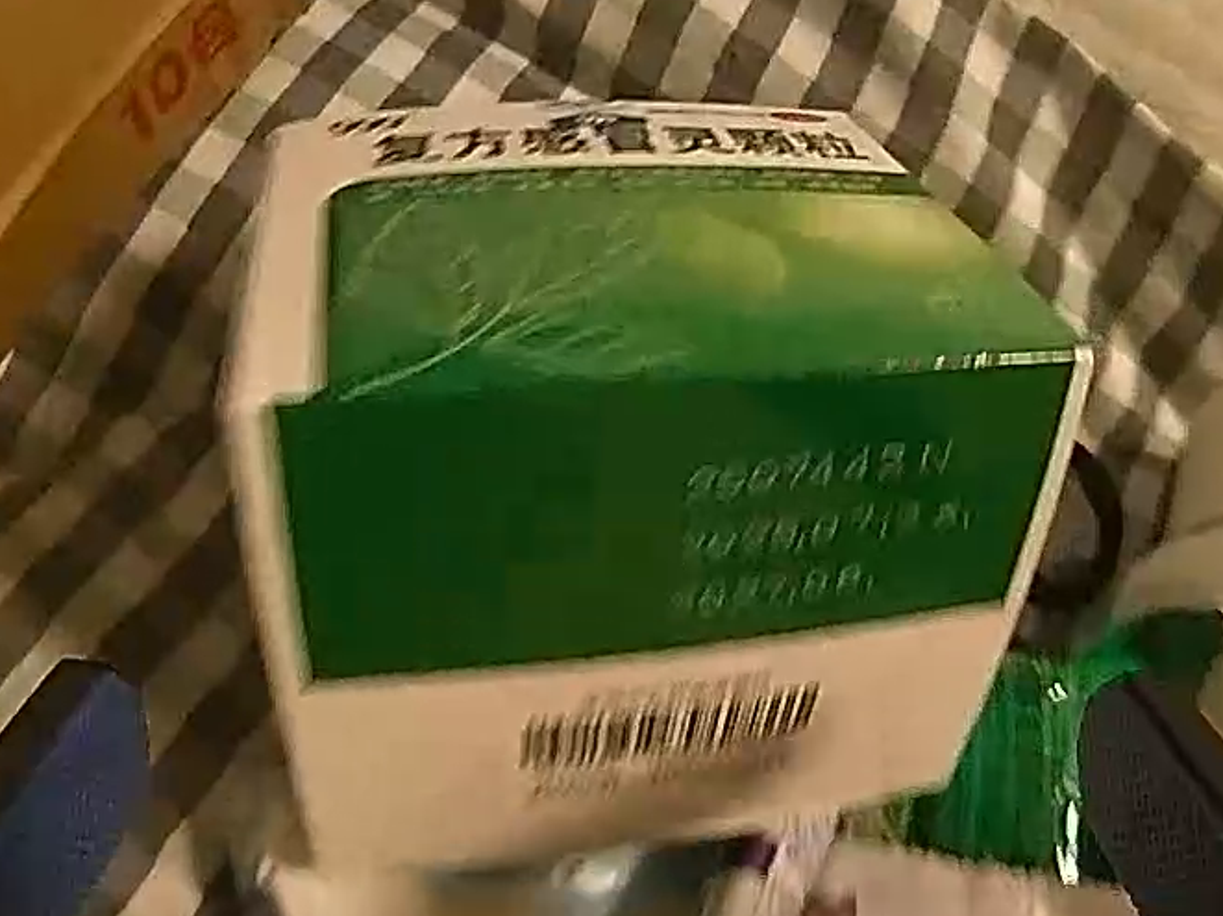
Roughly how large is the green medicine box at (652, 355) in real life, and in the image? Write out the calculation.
Physical size ≈ 9.4 cm
Endpoints: (617, 101), (719, 823)
Size in the image = √((719 - 617)² + (823 - 101)²) = 729 px
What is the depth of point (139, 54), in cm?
16.6
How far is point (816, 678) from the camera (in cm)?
12.7
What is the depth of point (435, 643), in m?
0.113
